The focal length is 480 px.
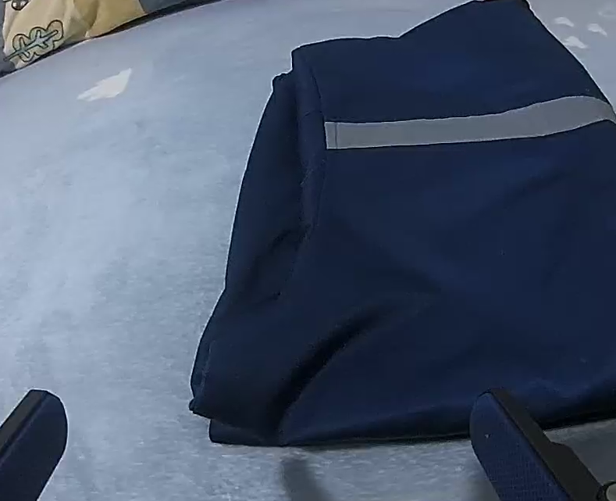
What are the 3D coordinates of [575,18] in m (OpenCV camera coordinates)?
(0.345, -0.291, 0.493)

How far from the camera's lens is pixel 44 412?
0.090 meters

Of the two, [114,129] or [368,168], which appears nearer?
[368,168]

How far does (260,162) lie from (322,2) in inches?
17.77

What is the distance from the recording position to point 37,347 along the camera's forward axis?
25.7cm

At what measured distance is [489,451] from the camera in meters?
0.097

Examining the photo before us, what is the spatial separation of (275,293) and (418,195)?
9.0 centimetres

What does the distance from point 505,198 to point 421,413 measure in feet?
0.405

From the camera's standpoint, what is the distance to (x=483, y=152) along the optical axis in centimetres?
25.5

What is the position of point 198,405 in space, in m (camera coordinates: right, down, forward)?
(-0.040, 0.058, 0.172)

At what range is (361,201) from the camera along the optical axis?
0.786 ft

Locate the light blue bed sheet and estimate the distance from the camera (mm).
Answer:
(42,243), 329 mm

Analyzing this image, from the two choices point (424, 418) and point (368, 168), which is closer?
point (424, 418)

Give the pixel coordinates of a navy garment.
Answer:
[448, 243]

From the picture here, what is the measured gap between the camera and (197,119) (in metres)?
0.419

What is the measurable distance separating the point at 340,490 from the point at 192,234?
18.8 centimetres

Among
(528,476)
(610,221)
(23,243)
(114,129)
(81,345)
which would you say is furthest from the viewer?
(114,129)

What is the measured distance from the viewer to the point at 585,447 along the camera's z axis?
0.177 meters

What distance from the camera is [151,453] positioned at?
8.13 inches
